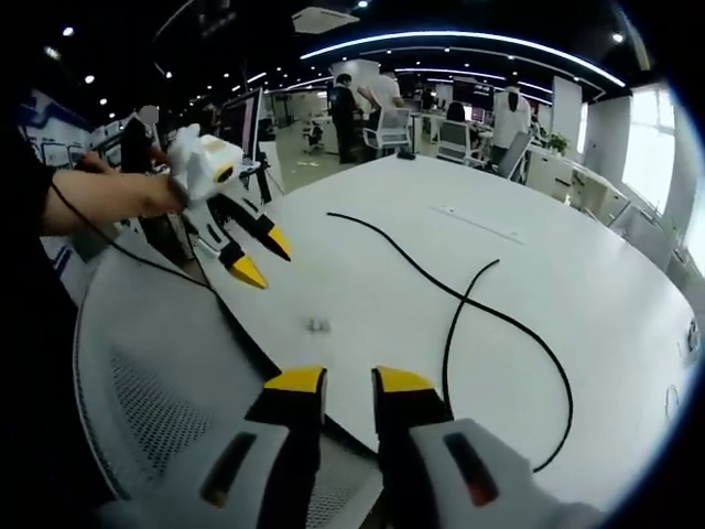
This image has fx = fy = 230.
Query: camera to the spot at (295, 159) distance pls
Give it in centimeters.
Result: 407.1 centimeters
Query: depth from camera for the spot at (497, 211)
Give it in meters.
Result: 0.620 meters
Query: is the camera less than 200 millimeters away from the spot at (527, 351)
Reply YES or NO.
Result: NO
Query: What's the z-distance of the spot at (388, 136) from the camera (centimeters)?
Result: 236.0 centimeters
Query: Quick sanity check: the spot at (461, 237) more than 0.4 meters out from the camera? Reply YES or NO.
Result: YES
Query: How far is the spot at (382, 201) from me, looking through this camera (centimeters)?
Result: 67.5 centimeters
